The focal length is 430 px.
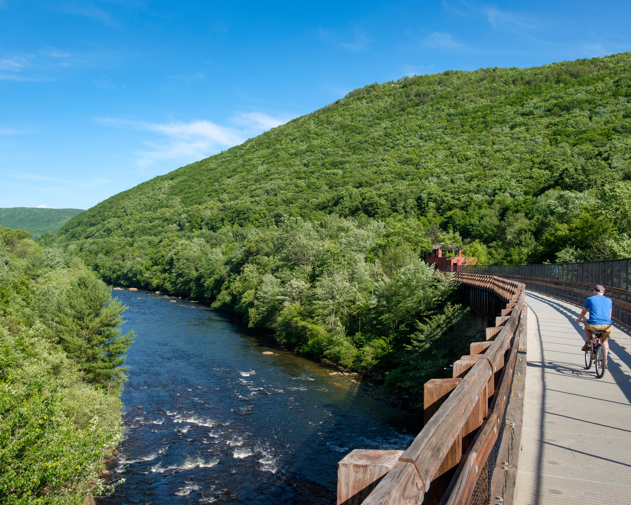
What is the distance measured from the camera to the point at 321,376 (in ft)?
101

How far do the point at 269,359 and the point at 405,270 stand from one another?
13.9 meters

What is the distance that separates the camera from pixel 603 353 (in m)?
9.27

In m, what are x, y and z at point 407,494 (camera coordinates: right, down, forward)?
(0.37, 0.96, 1.72)

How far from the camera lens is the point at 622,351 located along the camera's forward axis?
11.8 m

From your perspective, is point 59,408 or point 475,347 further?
point 59,408

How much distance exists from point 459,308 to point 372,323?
26.7ft

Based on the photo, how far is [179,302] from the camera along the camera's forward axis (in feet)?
234

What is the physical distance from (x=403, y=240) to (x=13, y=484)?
169 feet

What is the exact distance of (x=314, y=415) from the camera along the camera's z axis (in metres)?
22.9

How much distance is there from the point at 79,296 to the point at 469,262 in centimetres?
5878

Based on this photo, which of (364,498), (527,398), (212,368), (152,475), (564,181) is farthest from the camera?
(564,181)

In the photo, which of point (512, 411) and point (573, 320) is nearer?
point (512, 411)

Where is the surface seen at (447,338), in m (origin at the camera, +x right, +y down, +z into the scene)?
(9.27, 6.00, 30.12)

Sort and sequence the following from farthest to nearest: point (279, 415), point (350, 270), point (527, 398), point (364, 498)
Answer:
point (350, 270) → point (279, 415) → point (527, 398) → point (364, 498)

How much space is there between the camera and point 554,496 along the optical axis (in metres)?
4.18

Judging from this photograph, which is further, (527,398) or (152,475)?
(152,475)

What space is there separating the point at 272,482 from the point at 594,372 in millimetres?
12529

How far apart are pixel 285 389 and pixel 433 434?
86.2 ft

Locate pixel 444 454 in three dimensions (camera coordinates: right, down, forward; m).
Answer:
(0.66, 1.04, 2.20)

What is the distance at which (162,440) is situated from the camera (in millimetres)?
20266

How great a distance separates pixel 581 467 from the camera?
486 cm

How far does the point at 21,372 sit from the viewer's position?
20.6 meters
